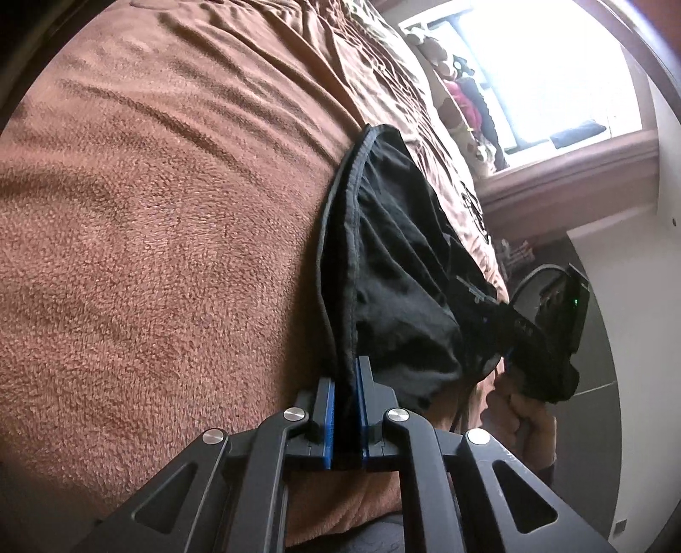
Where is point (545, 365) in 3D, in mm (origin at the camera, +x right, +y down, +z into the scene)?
(162, 57, 157)

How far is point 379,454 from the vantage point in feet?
0.21

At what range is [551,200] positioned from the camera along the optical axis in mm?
1383

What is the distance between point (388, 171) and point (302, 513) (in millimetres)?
261

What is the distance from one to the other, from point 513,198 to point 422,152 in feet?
4.94

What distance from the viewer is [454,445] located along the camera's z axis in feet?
0.21

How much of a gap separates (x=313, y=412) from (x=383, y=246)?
123 mm

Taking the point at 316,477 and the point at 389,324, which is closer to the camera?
the point at 316,477

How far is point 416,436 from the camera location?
0.210 ft

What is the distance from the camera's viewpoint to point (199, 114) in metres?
0.09

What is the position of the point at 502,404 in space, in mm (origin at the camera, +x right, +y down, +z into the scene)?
(143, 98, 186)

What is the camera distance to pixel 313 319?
121 millimetres

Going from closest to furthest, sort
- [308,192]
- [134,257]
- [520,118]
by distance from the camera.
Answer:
[134,257] < [308,192] < [520,118]

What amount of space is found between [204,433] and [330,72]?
0.34 m

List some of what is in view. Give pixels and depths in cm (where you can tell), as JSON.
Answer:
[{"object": "pants", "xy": [383, 255], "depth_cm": 16.8}, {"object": "pink sill", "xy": [566, 170]}, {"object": "brown fleece blanket", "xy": [149, 234], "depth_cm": 6.9}]

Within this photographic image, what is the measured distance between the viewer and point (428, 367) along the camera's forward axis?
18.4cm

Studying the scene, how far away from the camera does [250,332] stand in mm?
93

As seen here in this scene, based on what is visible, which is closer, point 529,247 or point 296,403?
point 296,403
